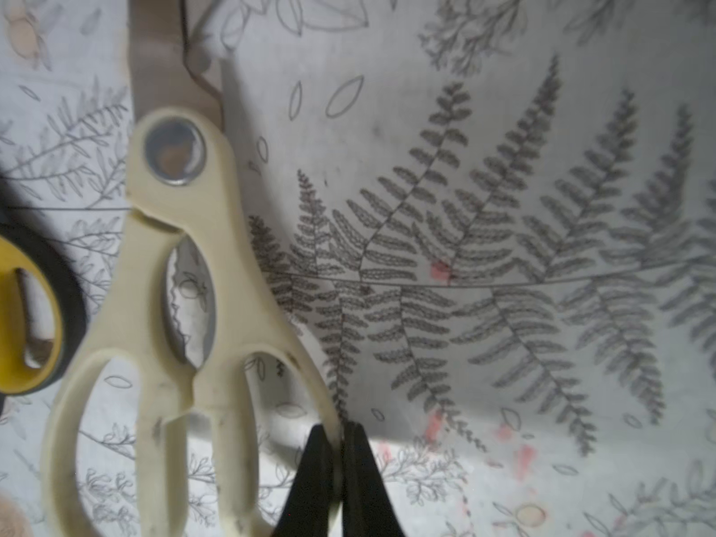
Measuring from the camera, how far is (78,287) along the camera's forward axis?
0.101 metres

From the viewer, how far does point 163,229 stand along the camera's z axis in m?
0.076

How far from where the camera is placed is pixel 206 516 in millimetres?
116

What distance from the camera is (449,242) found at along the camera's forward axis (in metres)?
0.087

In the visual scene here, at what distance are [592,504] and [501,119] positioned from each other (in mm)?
112

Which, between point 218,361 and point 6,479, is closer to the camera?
point 218,361

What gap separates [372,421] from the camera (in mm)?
101

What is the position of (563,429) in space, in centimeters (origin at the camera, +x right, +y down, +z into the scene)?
(6.1, 4.5, 9.5)

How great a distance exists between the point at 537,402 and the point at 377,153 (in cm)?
8.3

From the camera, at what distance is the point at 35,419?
0.116 m

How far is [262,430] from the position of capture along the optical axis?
0.347 ft

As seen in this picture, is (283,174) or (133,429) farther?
(133,429)

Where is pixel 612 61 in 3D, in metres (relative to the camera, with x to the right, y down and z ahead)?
(0.060, -0.046, 0.076)

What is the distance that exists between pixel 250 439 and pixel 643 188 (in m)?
0.121

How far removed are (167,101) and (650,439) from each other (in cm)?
15.9

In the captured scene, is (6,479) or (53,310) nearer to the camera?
(53,310)

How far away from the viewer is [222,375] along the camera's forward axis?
0.259ft
